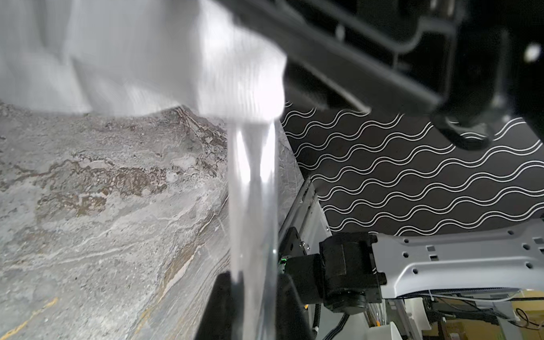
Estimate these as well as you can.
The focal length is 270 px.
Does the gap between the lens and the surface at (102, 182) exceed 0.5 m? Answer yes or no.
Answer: no
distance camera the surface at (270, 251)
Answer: I'd estimate 0.080 m.
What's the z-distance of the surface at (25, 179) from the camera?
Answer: The depth is 0.179 m.
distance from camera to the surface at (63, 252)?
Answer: I'd estimate 0.192 m.
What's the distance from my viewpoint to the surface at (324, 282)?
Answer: The depth is 0.397 m.
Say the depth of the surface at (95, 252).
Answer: 0.212 m or so.
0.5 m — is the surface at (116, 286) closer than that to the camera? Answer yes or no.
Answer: yes
